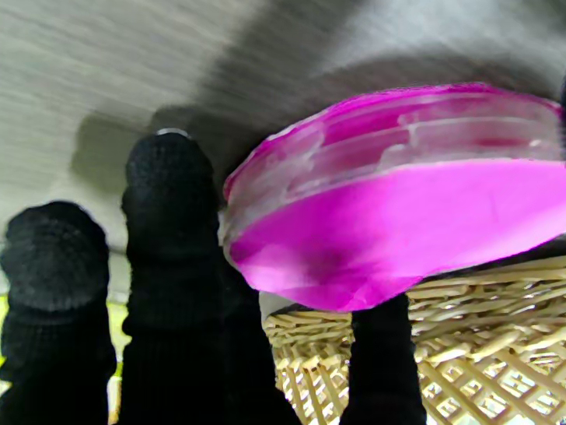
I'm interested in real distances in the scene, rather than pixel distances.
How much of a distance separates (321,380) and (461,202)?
0.549ft

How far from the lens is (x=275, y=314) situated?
0.301 m

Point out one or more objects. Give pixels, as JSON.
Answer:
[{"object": "magenta dish", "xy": [396, 208]}]

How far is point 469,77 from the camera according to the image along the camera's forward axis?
3.27 inches

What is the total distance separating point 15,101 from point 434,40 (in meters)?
0.075

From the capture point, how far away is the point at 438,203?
0.089m

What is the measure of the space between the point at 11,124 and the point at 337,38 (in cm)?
6.5

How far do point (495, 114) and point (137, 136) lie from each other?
7.0 cm

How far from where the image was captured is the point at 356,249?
10.0 cm

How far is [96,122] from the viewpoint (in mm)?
82

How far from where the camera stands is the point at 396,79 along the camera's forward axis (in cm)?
8.1

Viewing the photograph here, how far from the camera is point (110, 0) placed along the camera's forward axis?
56 mm

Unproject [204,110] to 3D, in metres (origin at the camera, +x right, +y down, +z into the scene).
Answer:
(-0.016, -0.020, 0.082)

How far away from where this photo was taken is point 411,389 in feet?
0.455

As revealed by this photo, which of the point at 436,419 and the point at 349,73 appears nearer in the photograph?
the point at 349,73

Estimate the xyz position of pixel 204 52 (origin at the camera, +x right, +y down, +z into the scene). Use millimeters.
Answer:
(-13, -27, 68)

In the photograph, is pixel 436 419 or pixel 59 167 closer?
pixel 59 167

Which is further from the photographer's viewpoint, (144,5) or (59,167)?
(59,167)
